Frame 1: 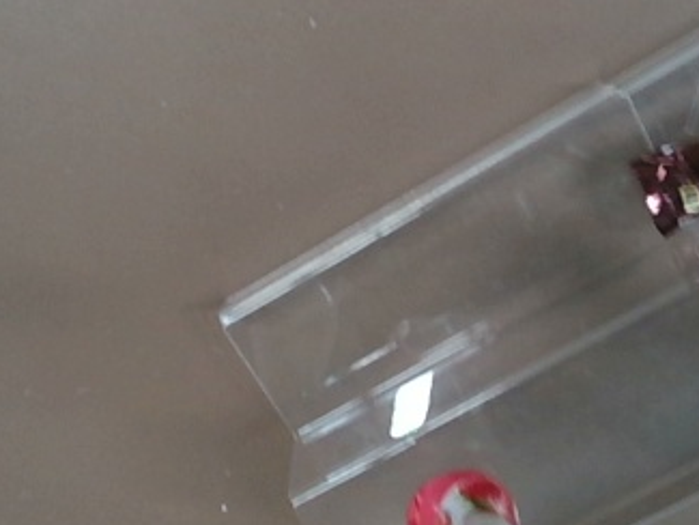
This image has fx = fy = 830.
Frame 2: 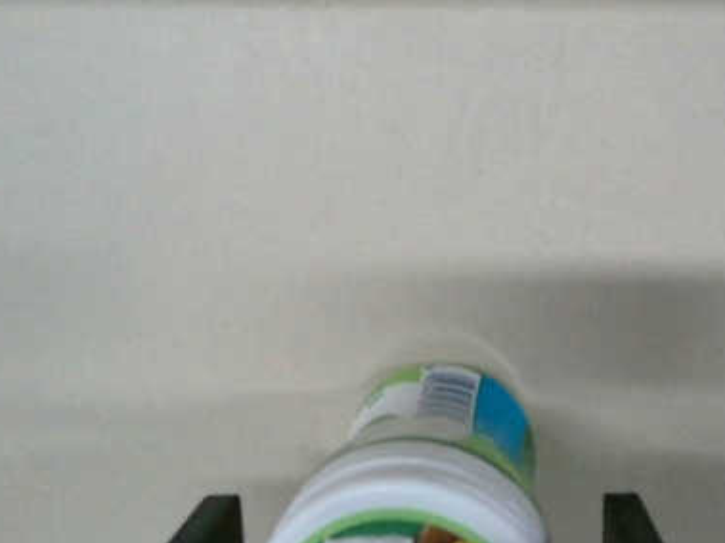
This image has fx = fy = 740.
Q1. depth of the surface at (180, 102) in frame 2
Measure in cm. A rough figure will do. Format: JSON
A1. {"estimate_cm": 21}

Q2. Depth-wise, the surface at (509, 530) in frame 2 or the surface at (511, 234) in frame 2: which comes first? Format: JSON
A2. {"estimate": "surface at (509, 530) in frame 2"}

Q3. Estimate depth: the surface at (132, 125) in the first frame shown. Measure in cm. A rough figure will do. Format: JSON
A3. {"estimate_cm": 43}

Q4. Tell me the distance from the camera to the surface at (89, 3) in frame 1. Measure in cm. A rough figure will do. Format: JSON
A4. {"estimate_cm": 42}

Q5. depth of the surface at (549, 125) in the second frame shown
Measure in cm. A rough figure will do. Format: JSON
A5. {"estimate_cm": 19}

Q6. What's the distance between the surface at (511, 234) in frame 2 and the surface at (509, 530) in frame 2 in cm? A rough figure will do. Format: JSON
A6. {"estimate_cm": 9}

